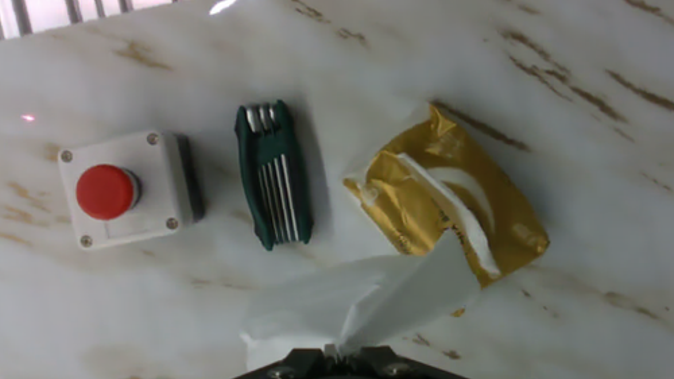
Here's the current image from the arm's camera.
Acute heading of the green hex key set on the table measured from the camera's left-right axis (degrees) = 82
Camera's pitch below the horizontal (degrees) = 87
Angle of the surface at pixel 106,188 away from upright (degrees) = 89
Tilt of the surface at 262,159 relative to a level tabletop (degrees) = 8
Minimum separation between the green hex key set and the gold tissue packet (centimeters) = 2.9
